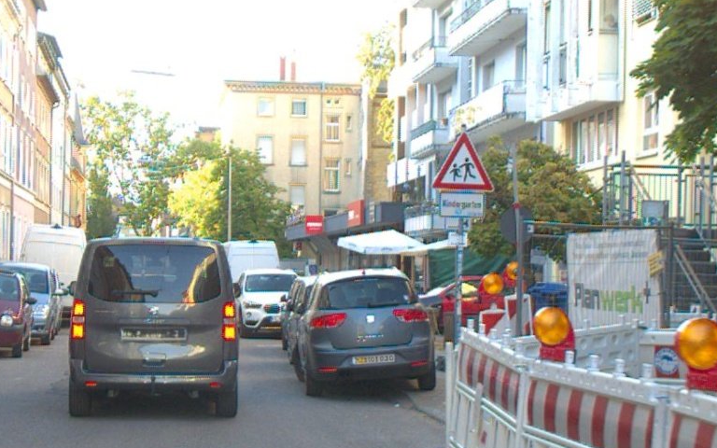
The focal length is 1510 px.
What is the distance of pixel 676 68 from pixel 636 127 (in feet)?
75.4

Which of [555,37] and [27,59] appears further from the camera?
[27,59]

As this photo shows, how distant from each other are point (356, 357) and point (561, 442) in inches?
429

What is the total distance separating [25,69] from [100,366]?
57.2 meters

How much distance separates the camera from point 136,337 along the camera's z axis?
50.6ft

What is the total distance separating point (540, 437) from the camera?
8678 mm

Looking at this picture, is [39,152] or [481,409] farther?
[39,152]

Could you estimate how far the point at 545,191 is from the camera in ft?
87.7

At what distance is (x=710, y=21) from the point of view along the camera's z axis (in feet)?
38.1

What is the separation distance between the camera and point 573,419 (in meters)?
8.11

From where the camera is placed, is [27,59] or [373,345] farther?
[27,59]

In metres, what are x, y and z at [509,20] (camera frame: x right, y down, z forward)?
(4.27, -5.54, 43.90)

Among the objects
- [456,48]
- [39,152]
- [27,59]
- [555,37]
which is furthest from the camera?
[39,152]

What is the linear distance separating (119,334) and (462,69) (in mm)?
39057

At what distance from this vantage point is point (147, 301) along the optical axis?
1540 centimetres

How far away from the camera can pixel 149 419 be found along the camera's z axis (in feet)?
52.6

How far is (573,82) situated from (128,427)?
23.2m

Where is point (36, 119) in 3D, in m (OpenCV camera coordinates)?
(-16.83, -5.25, 77.89)

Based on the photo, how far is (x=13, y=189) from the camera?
6332 cm

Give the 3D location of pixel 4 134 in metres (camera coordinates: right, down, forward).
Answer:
(-14.37, -3.46, 60.31)

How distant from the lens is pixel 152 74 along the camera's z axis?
44.6 m

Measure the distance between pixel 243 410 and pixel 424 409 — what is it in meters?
2.90

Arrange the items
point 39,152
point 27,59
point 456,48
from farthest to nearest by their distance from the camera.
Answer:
point 39,152
point 27,59
point 456,48
